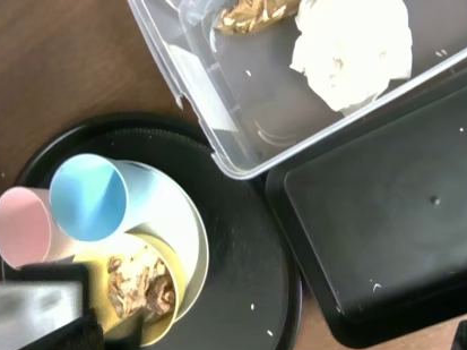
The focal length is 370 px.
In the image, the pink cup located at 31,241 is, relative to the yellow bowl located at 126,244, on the left.
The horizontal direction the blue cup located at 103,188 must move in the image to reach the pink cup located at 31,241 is left.
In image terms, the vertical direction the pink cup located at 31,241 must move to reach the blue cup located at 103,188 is up.
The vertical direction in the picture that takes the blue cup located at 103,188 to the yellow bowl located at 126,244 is down.
